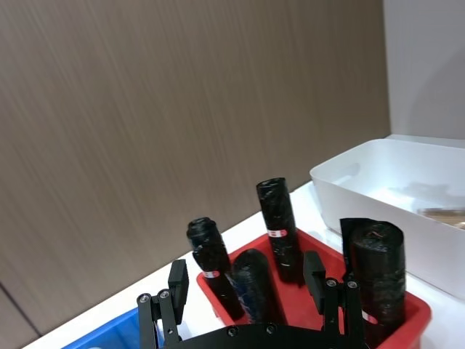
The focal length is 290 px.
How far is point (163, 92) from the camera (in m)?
0.518
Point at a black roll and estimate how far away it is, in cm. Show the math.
Position in the image: (251, 273)
Edges: (238, 295), (274, 284)
Span in pixels = sqrt((274 - 238)**2 + (295 - 284)**2) = 38 px
Actual span ~ 3.7 cm
Distance from the camera = focal length * actual span / span in pixels = 290 * 3.7 / 38 = 28.2 cm
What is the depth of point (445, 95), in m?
0.691
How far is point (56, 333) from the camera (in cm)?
48.5
